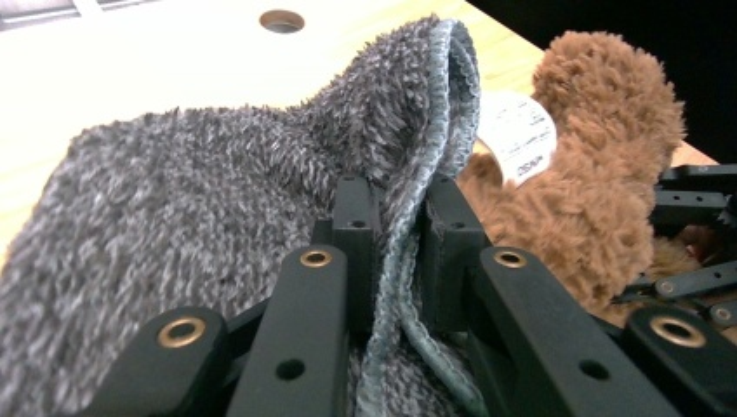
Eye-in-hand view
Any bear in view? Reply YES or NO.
YES

